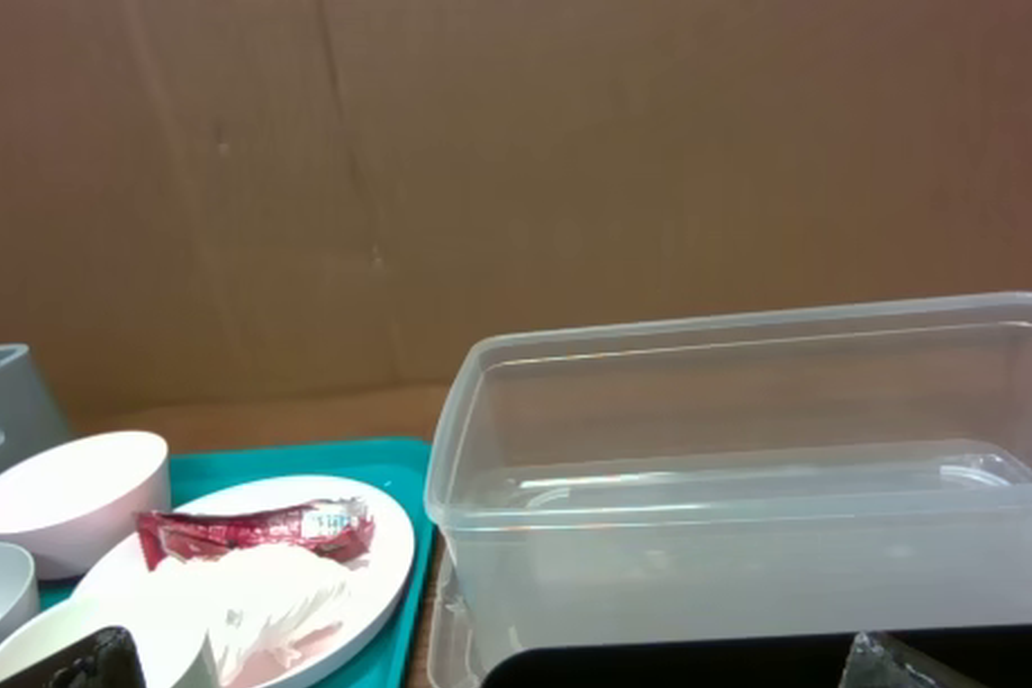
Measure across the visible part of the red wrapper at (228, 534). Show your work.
Real size ≈ 13.4 cm
Edge pixels: (140, 539), (372, 528)
Apparent size = sqrt((372 - 140)^2 + (539 - 528)^2) = 232 px
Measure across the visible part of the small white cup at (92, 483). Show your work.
Real size ≈ 11.4 cm
Edge pixels: (15, 543), (156, 435)
Apparent size = sqrt((156 - 15)^2 + (543 - 435)^2) = 178 px
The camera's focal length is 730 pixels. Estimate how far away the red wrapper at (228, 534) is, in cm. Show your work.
Depth = focal length * real size / apparent size = 730 * 13.4 / 232 = 42.2 cm
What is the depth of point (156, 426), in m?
0.649
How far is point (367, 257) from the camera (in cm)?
60.0
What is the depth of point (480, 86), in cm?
53.0
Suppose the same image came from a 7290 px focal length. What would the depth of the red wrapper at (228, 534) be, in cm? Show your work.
Depth = focal length * real size / apparent size = 7290 * 13.4 / 232 = 421.1 cm
